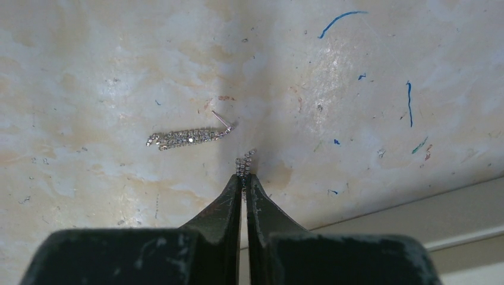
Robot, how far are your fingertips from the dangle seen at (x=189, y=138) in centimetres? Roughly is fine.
~4 cm
